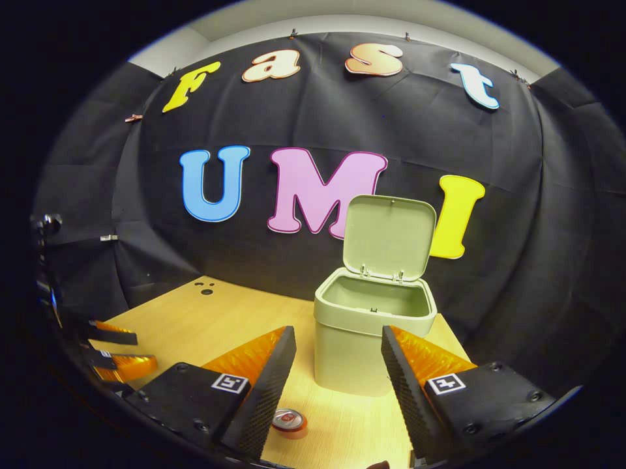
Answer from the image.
**How far away from the viewer does the spot at pixel (270, 115) sit?**
Around 0.578 m.

**Give the pixel coordinates of the bin.**
(345, 352)

**In this picture, how far from the camera is the spot at pixel (466, 299)?**
I'd say 0.595 m.

